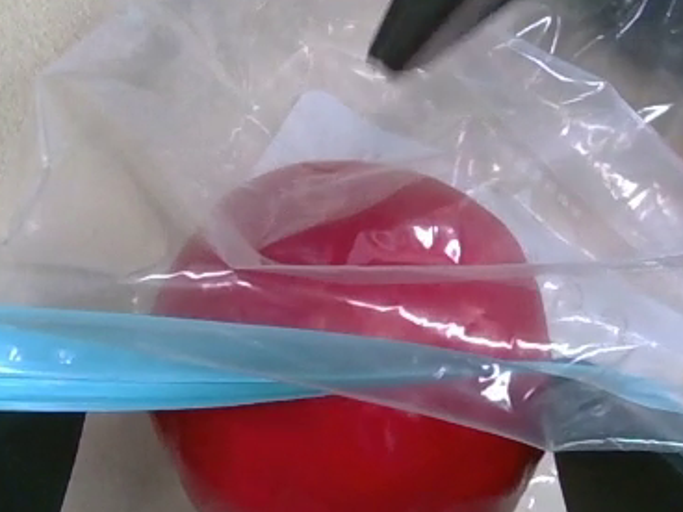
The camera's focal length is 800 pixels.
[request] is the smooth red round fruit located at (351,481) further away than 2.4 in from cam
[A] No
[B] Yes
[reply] B
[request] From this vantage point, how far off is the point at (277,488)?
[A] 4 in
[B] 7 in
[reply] A
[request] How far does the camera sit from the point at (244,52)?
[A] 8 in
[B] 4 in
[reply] A
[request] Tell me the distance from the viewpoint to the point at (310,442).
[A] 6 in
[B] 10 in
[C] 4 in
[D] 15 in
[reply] C
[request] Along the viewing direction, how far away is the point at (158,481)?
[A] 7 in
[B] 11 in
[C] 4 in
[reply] A
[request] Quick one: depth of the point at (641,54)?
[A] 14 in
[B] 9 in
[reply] B
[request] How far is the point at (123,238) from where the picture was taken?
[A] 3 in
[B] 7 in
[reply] B
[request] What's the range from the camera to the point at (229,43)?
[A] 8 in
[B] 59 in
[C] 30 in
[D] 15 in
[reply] A
